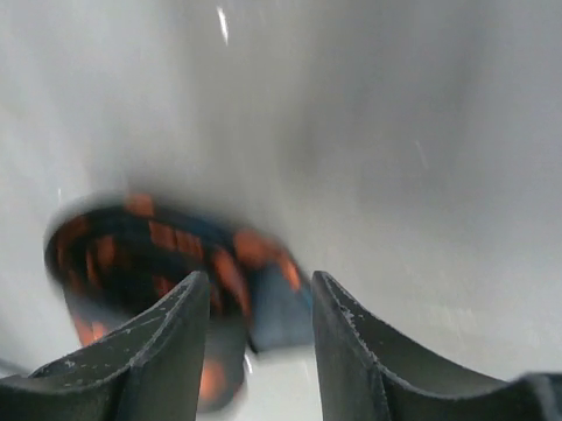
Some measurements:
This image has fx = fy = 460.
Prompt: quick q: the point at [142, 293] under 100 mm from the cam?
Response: No

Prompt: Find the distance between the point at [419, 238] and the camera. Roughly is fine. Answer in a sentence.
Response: The camera is 170 mm from the point at [419, 238].

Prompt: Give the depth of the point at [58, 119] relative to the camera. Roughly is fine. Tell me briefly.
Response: Estimated at 225 mm.

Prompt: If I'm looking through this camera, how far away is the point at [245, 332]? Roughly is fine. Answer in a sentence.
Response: The point at [245, 332] sits about 208 mm away.

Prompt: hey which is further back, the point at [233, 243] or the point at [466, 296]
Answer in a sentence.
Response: That would be the point at [233, 243].

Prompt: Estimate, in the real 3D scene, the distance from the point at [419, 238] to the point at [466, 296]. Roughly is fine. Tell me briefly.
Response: Best guess: 30 mm.

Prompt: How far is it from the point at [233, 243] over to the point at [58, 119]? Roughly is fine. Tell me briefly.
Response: Roughly 109 mm in a straight line.

